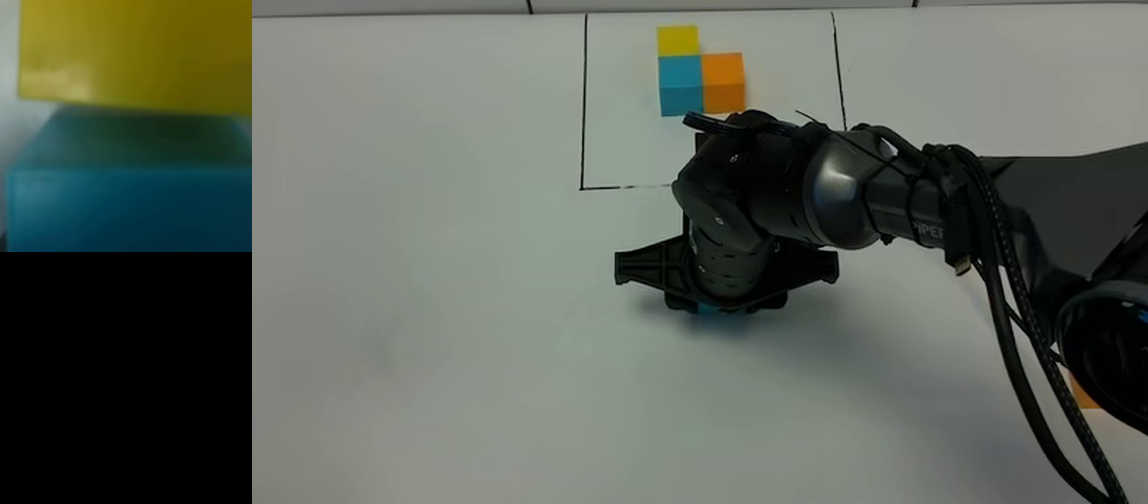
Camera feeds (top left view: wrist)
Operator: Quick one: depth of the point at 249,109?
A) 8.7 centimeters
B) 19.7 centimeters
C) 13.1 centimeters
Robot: A
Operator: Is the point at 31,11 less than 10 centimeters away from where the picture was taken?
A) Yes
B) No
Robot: A
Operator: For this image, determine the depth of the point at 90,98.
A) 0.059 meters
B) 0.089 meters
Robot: B
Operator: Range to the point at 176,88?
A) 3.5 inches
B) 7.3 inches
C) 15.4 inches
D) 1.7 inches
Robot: A
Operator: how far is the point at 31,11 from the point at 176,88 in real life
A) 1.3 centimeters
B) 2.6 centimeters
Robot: B
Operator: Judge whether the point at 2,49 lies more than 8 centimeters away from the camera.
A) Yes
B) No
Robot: A
